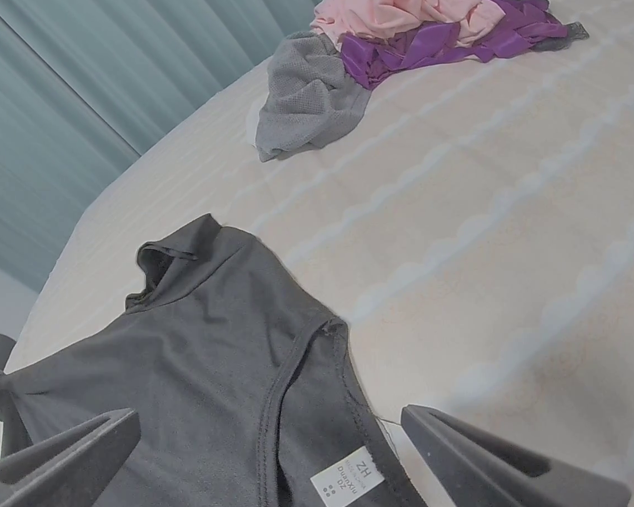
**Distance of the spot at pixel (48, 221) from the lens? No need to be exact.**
139 centimeters

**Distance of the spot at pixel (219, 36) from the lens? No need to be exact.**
113 centimeters

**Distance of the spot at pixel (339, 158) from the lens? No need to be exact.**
30 centimeters

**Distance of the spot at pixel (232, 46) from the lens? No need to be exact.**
118 centimeters

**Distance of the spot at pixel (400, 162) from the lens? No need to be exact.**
26 centimeters

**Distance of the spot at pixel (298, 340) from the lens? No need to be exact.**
18 centimeters

